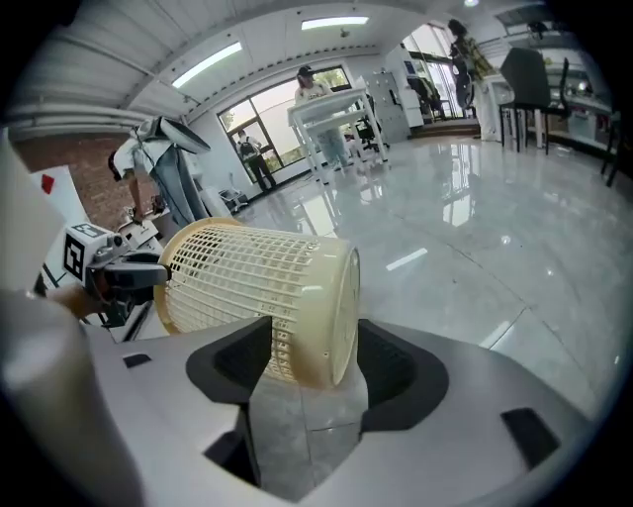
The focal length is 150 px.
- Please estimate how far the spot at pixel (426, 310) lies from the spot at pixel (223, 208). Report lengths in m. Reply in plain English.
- The straight-line distance between the spot at pixel (426, 310) and the spot at pixel (223, 208) is 3.33 m.
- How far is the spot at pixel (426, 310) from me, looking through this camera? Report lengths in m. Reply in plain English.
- From the viewpoint of this photo, the spot at pixel (426, 310) is 0.21 m away.
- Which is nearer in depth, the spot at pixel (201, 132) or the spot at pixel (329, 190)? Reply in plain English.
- The nearer to the camera, of the spot at pixel (201, 132) and the spot at pixel (329, 190), is the spot at pixel (329, 190).
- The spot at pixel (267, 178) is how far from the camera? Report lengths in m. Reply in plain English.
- The distance between the lens and the spot at pixel (267, 178) is 3.30 m.
